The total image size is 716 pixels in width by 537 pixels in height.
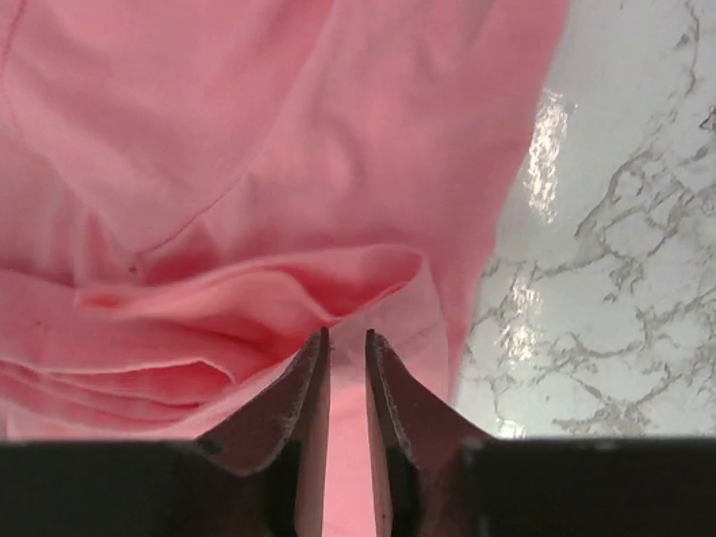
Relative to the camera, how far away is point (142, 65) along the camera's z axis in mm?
174

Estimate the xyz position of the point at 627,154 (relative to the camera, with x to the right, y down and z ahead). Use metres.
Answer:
(0.083, -0.035, 0.163)

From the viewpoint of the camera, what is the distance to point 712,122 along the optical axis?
15.5cm

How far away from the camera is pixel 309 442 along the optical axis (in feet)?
0.273

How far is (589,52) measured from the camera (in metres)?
0.153

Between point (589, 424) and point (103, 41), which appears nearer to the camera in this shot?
point (103, 41)

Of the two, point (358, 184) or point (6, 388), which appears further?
point (6, 388)

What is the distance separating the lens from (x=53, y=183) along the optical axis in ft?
0.653

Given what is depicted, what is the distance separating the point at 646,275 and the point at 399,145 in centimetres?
9.3

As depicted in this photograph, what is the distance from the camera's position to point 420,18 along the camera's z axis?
15.3 centimetres

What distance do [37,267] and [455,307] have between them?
0.168m

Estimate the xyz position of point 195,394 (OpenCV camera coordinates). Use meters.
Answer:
(-0.061, 0.047, 0.198)

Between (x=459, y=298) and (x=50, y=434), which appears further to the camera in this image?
(x=50, y=434)

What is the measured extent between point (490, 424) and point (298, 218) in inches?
4.40

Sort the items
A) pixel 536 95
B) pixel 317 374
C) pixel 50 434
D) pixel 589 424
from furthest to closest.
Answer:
pixel 50 434 → pixel 589 424 → pixel 536 95 → pixel 317 374

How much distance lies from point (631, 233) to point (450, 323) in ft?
0.220

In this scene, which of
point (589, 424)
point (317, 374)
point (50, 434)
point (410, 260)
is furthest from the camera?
point (50, 434)

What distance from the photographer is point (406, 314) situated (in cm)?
18.2

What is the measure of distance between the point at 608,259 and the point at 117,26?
0.587 ft

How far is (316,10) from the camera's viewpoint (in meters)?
0.159

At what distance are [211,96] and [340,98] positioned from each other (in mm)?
43

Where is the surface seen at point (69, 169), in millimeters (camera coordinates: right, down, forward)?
(-105, -36, 191)

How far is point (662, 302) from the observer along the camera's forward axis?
179 mm
